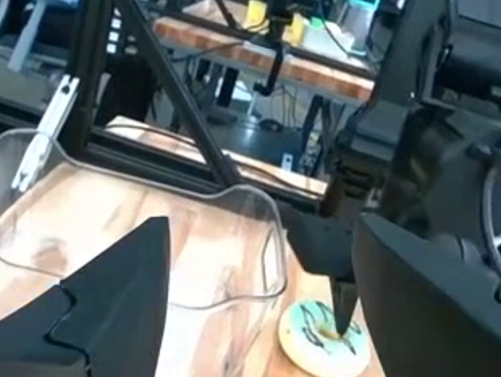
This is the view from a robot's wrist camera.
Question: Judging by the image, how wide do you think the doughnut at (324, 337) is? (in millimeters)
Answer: 51 mm.

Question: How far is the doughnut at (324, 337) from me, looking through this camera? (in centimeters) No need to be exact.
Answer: 45 cm.

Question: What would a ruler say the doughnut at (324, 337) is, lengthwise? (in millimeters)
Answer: 80 mm.

